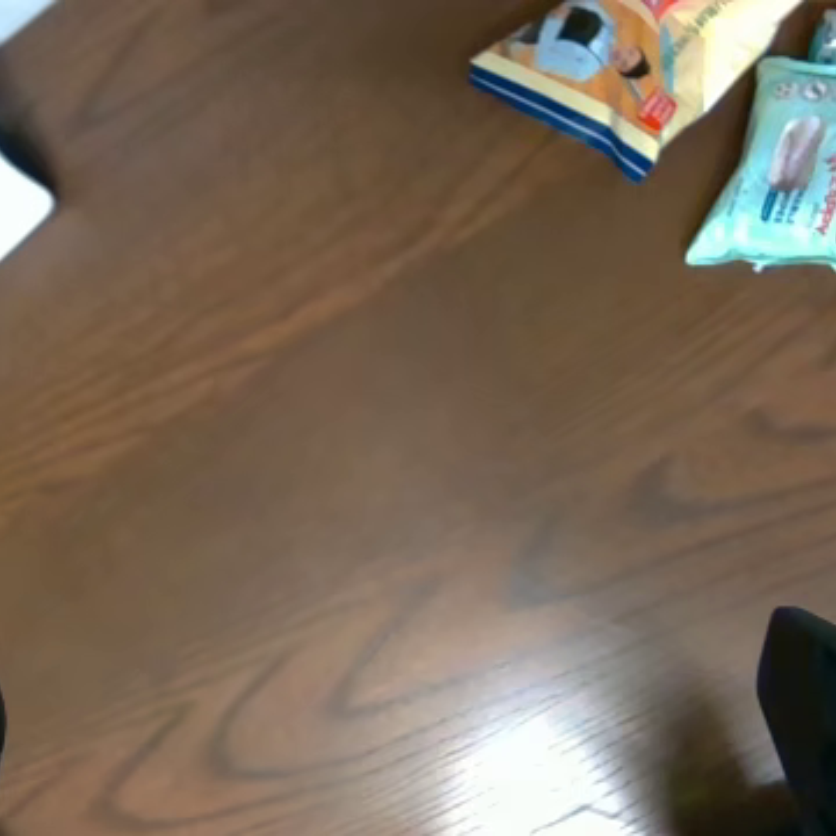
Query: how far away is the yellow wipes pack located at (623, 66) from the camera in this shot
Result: 40.8 centimetres
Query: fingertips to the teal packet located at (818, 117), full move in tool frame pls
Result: 24.7 centimetres right, 5.0 centimetres up, 36.2 centimetres forward
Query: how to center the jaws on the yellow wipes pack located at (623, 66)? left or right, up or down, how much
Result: 14.3 centimetres right, 7.5 centimetres up
